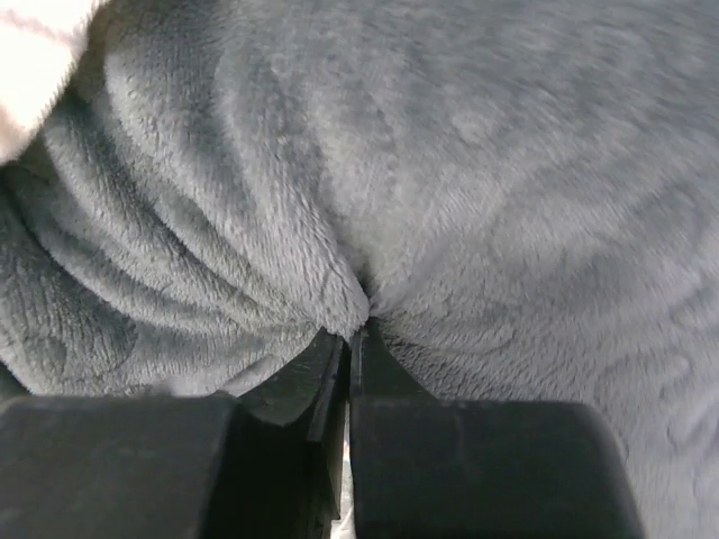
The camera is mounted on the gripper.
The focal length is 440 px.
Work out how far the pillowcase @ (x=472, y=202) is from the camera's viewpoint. 116 mm
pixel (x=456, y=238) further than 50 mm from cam yes
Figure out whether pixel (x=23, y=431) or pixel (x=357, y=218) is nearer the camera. pixel (x=23, y=431)
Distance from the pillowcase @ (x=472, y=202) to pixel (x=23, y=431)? 103 mm
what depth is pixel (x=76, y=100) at 128 mm
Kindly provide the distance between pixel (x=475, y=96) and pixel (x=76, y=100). 114 mm
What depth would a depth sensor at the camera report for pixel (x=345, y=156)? 113 mm
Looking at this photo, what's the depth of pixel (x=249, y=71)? 115 mm
